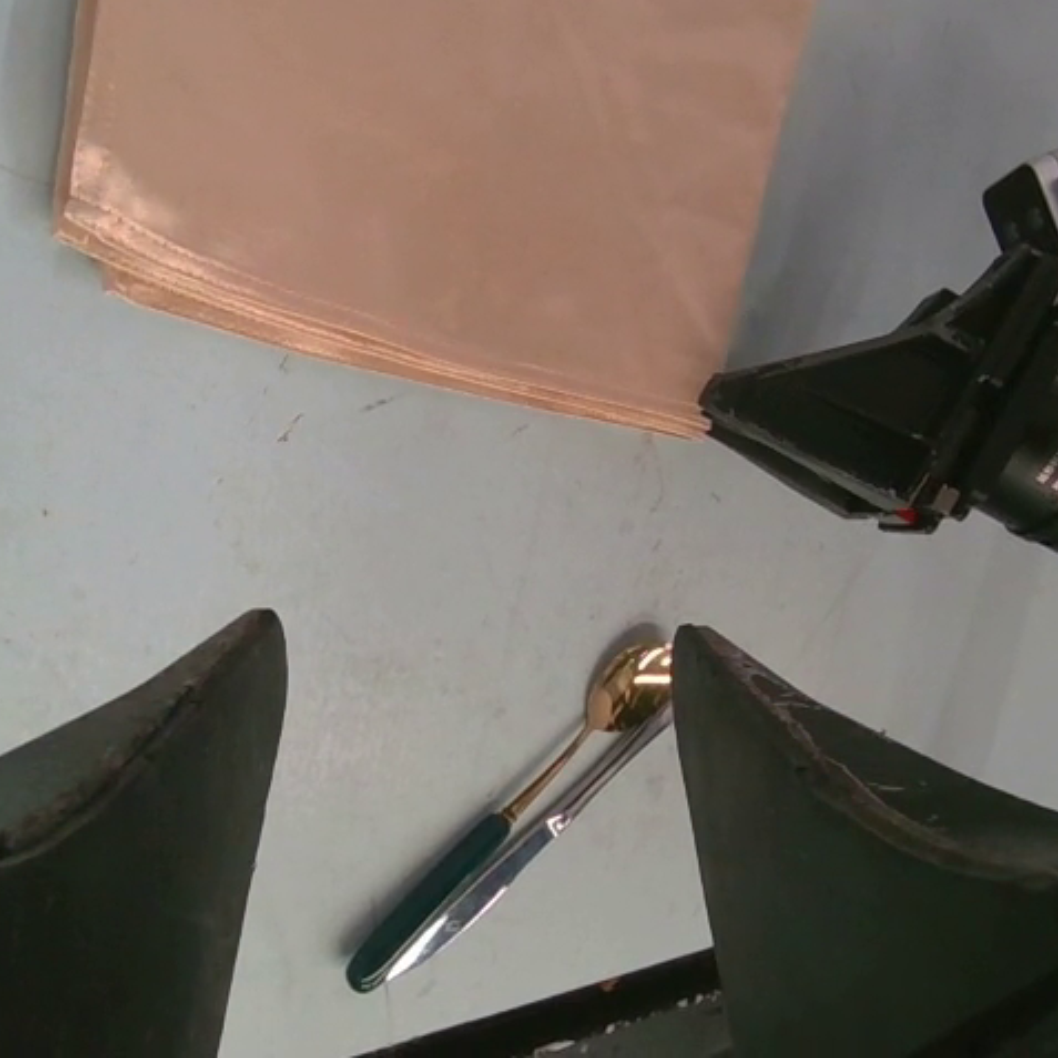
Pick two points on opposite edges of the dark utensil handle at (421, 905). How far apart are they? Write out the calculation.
True size ≈ 8.5 cm
Edge pixels: (351, 986), (500, 815)
Size in pixels = √((500 − 351)² + (986 − 815)²) = 227 px
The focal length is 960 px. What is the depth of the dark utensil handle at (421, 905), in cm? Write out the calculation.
Depth = focal length × true size ÷ size in pixels = 960 × 8.5 ÷ 227 = 35.9 cm
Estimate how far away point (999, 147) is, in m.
0.473
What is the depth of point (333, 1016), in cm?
37.0
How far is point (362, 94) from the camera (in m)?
0.281
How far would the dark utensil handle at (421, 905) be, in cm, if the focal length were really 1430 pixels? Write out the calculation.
Depth = focal length × true size ÷ size in pixels = 1430 × 8.5 ÷ 227 = 53.5 cm
